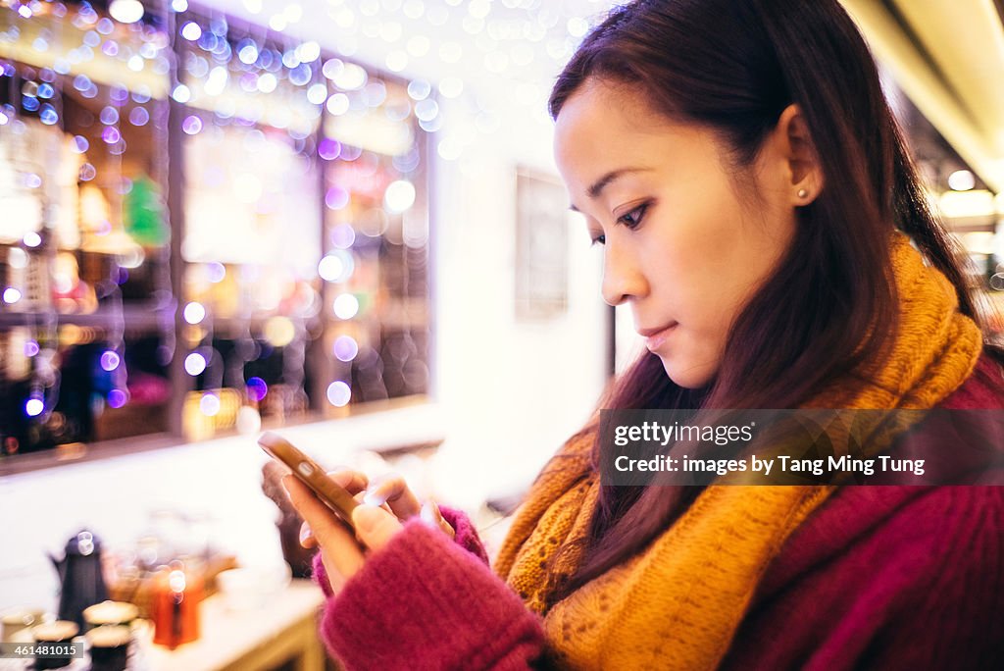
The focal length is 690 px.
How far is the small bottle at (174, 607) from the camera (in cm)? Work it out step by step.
Edge pixels: (179, 565), (174, 650)
Real span ≈ 15.7 cm
Span in pixels = √((179 − 174)² + (650 − 565)²) = 85 px
Distance = focal length × real span ÷ span in pixels = 690 × 15.7 ÷ 85 = 127.4 cm
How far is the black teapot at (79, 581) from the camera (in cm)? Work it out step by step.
Edge pixels: (70, 537), (82, 631)
Real span ≈ 16.7 cm
Span in pixels = √((82 − 70)² + (631 − 537)²) = 95 px
Distance = focal length × real span ÷ span in pixels = 690 × 16.7 ÷ 95 = 121.3 cm
